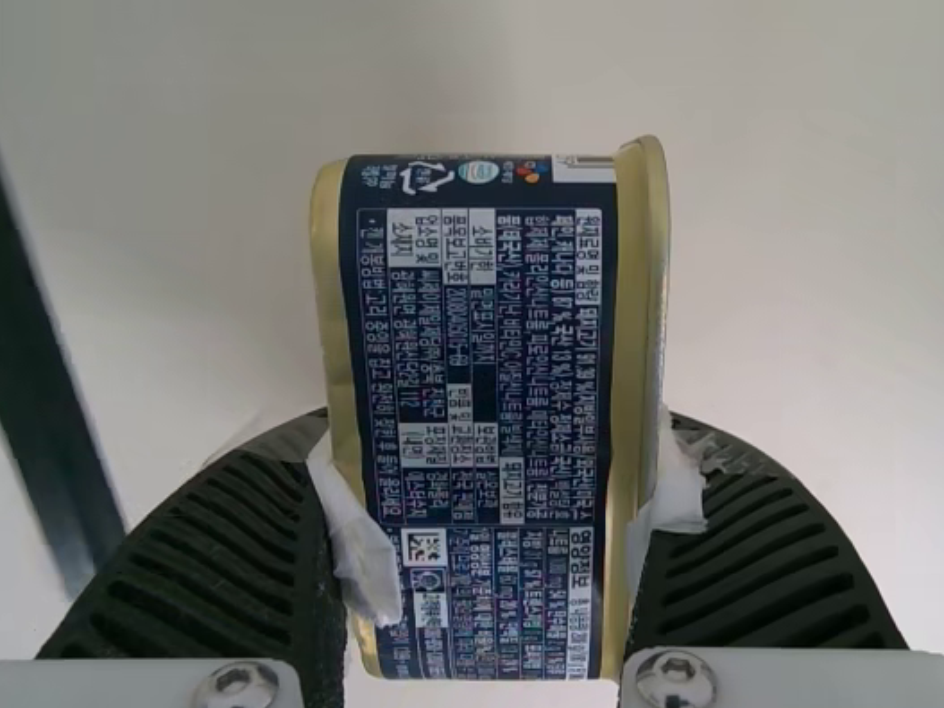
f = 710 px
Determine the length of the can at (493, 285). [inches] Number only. 3.1
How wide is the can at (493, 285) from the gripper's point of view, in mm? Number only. 46
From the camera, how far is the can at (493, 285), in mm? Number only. 93
